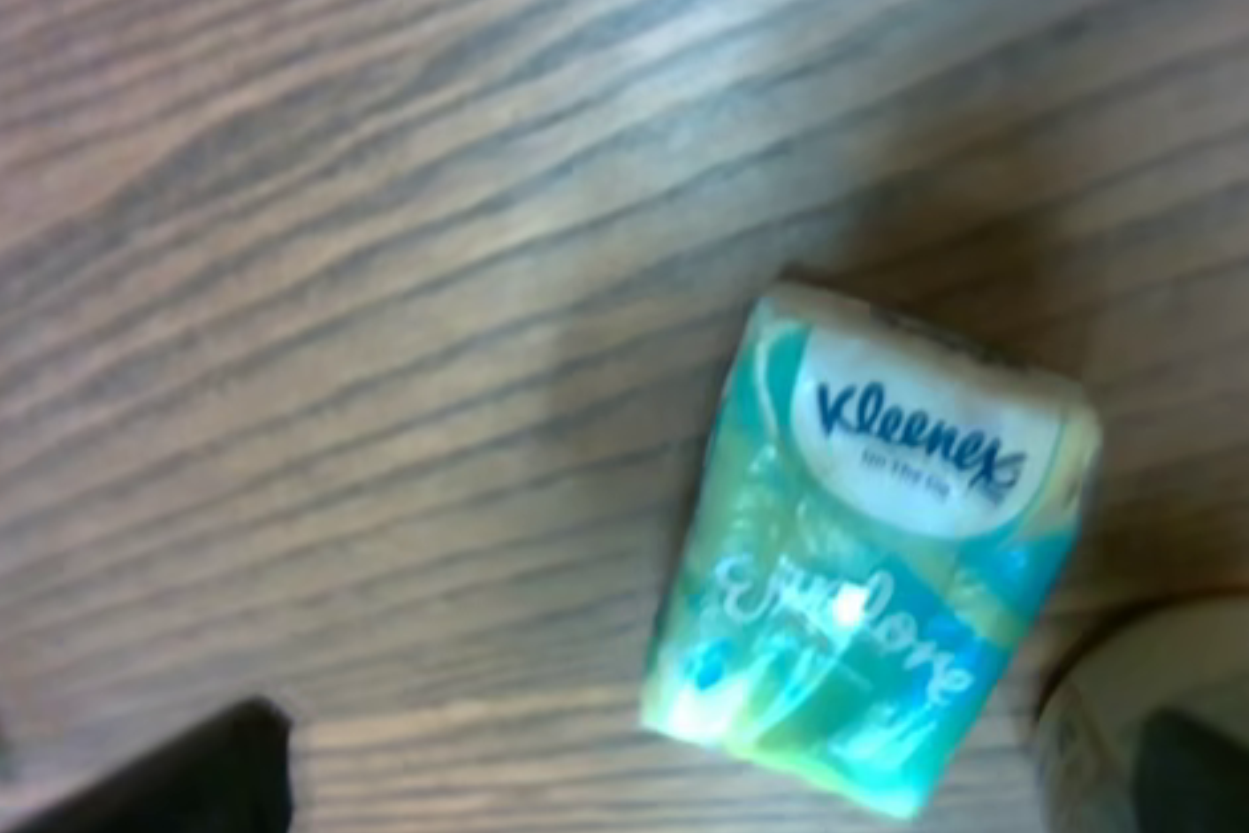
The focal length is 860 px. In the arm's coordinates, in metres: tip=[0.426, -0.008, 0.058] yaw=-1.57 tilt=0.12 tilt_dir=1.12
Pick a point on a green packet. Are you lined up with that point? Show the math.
Green packet: pixel (897, 449)
Spot straight below the gripper: (761, 574)
Gap right in the image ≈ 0.018 m
Gap up in the image ≈ 0.021 m
Image right, in the arm's axes = (cos(yaw), sin(yaw)) = (cos(-1.57), sin(-1.57)) = (0.001, -1.000)
Image up, in the arm's axes = (-sin(yaw), cos(yaw)) = (1.000, 0.001)
Move = gap right × image right + gap up × image up = 0.018 × (0.001, -1.000) + 0.021 × (1.000, 0.001) = (0.021, -0.018) m
New position = tip + move = (0.426, -0.008) + (0.021, -0.018) = (0.447, -0.026) m
Length of the move = √(0.021² + (-0.018)²) = 0.028 m
Lined up (within 0.02 m)? 0.028 ≥ 0.02, so no
